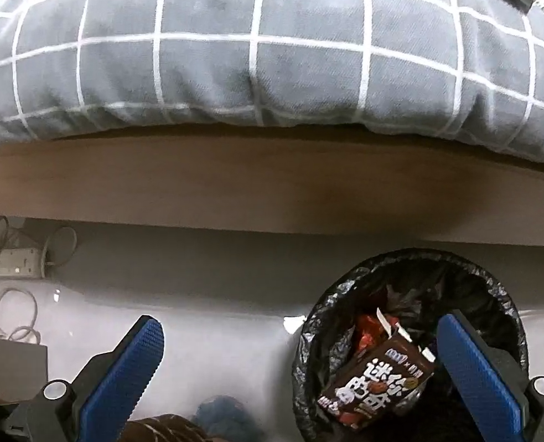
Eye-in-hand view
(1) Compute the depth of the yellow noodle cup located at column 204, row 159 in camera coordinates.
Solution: I don't see any yellow noodle cup in this image.
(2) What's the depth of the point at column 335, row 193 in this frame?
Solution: Approx. 274 mm.
